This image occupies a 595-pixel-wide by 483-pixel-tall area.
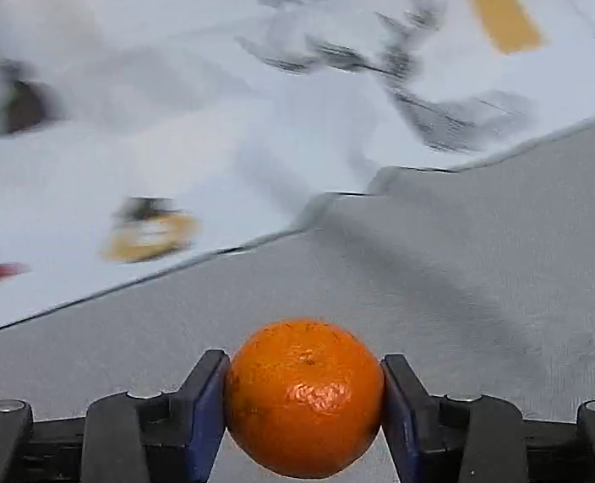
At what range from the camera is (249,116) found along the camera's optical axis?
1.656ft

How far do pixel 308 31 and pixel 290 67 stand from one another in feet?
0.145

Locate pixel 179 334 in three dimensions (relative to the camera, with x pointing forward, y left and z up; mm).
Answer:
(328, 62, -49)

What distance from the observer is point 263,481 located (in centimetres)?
24.6

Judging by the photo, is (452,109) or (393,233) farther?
(452,109)

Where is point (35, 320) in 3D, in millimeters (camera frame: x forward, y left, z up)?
(356, 158, -48)

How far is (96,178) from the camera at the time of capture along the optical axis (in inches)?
18.43

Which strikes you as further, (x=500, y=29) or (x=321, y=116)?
(x=500, y=29)

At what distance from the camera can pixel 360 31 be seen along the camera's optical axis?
539 mm

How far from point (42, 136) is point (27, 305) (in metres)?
0.174

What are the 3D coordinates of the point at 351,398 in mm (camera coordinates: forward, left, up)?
(125, -11, -32)

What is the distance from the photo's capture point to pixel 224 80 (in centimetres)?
51.6

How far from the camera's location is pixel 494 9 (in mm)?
558

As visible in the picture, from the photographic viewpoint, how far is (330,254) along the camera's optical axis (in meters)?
0.360

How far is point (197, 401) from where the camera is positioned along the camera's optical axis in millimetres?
108

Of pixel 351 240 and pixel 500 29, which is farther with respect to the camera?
pixel 500 29

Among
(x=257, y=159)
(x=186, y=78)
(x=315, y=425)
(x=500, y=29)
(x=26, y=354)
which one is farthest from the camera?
(x=500, y=29)

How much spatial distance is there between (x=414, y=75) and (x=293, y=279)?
0.835 ft

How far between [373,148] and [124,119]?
0.207 meters

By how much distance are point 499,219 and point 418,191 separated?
5.4cm

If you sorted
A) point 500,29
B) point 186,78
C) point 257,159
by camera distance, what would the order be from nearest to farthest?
1. point 257,159
2. point 186,78
3. point 500,29

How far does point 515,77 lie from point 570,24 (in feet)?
0.399

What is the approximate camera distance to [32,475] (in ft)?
0.282
